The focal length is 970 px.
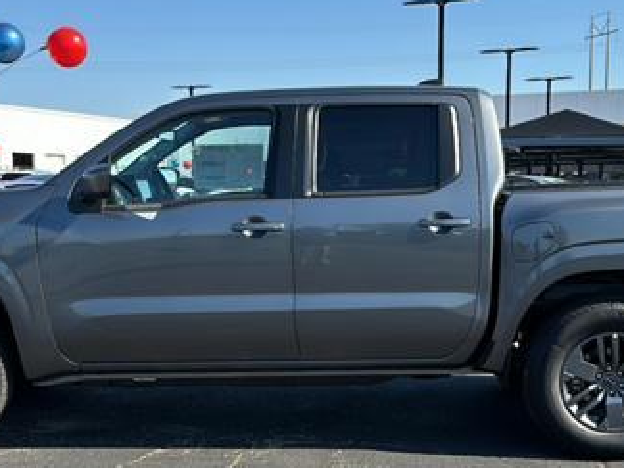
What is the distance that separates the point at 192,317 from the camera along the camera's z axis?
4.88m

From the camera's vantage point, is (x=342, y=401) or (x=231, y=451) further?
(x=342, y=401)

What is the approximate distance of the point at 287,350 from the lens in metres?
4.96

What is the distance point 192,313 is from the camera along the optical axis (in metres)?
4.87

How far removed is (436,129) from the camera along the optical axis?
504cm

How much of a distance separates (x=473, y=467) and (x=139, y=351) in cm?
179

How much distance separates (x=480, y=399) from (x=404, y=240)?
194cm

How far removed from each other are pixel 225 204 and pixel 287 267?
45 centimetres

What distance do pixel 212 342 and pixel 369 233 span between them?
97 centimetres

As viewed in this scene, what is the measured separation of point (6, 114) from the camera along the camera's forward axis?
2037 inches

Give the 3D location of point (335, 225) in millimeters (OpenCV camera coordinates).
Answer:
(114, -42, 4856)

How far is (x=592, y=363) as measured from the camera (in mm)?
4968

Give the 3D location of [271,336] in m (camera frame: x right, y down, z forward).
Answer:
(-0.20, 0.52, 4.92)

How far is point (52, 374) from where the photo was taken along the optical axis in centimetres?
502

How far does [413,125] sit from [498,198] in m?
0.57

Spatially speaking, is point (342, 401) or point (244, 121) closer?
point (244, 121)

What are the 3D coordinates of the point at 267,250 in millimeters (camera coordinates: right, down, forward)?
(-220, 83, 4862)

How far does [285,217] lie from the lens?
192 inches

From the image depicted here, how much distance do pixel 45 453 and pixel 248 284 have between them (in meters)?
1.43

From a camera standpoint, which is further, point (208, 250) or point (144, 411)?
point (144, 411)

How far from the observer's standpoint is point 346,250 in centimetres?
485
